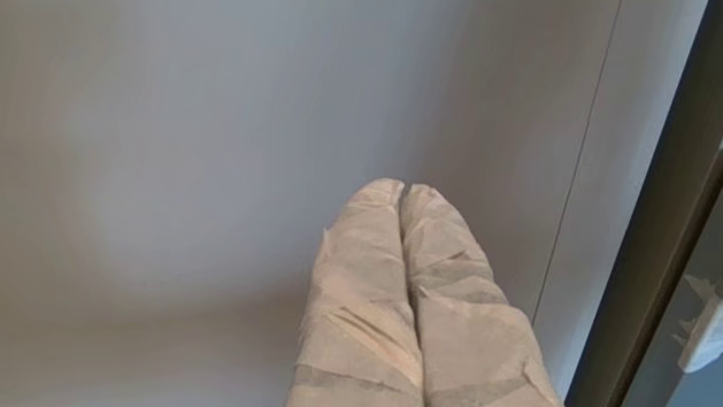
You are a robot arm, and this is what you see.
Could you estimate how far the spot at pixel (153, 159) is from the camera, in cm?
About 43.3 centimeters.
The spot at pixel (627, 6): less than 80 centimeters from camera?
Yep.
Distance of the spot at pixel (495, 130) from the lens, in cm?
It's roughly 51.0 centimeters from the lens.
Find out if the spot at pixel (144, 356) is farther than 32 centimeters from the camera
Yep.
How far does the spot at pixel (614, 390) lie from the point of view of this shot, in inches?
Depth: 30.1 inches.
